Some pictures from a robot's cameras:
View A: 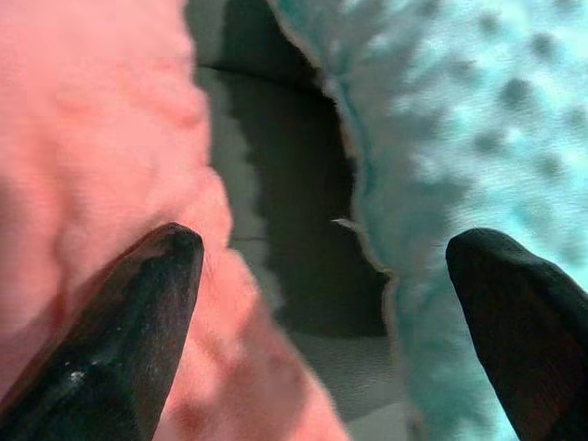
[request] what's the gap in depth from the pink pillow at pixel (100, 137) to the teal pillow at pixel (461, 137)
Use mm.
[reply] 30
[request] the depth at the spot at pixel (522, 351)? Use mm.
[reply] 74
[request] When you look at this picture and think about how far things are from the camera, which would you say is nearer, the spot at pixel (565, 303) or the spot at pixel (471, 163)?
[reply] spot at pixel (565, 303)
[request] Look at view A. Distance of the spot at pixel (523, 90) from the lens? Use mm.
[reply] 136
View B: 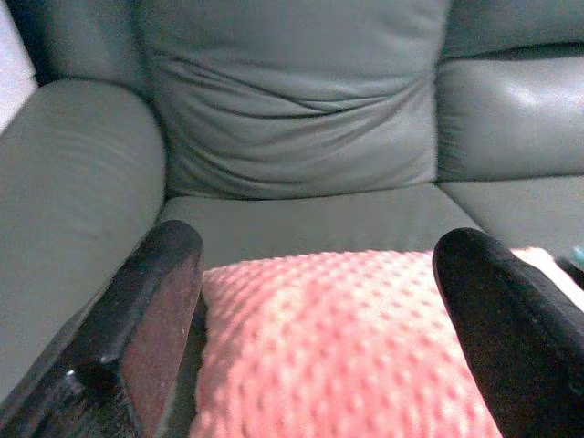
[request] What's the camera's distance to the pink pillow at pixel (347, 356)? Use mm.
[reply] 303
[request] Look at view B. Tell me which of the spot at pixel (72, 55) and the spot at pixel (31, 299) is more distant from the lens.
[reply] spot at pixel (72, 55)
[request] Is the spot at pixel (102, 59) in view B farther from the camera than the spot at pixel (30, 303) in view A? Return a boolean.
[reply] True
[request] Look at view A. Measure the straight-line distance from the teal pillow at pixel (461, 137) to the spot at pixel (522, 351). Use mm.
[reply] 84
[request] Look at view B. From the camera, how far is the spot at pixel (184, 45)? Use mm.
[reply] 557
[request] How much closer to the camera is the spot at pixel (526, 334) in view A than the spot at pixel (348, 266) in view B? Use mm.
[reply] 324
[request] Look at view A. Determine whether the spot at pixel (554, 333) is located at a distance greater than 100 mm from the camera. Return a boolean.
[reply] False
